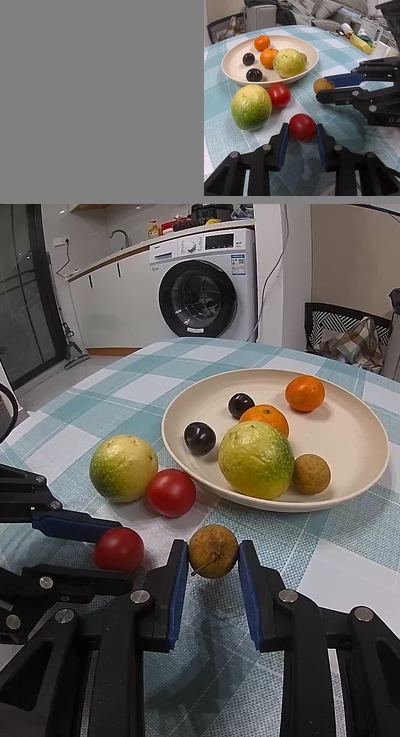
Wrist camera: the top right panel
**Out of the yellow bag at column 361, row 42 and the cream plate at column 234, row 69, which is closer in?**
The cream plate, I think.

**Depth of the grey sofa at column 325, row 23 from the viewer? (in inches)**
Roughly 42.3 inches.

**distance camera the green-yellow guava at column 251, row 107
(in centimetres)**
9.7 centimetres from the camera.

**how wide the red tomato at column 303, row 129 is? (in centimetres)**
Maybe 3.1 centimetres.

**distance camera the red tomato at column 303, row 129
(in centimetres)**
Around 10.7 centimetres.

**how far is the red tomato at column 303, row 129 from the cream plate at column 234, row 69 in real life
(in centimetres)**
Approximately 17.8 centimetres.

